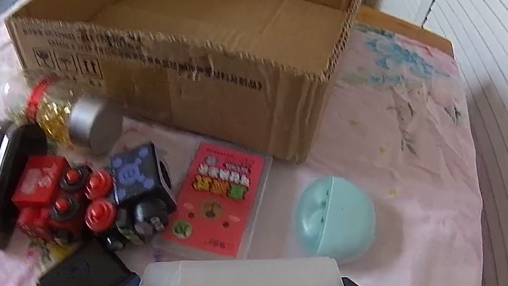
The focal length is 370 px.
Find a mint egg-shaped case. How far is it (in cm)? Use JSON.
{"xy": [335, 217], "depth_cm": 21.5}
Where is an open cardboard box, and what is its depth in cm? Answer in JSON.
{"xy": [201, 78], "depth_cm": 21.8}
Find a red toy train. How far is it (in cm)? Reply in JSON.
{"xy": [61, 202], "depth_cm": 19.6}
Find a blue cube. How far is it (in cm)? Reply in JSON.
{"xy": [138, 175], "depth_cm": 20.4}
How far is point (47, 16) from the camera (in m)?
0.269
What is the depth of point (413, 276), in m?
0.214
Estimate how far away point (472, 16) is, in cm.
47.8
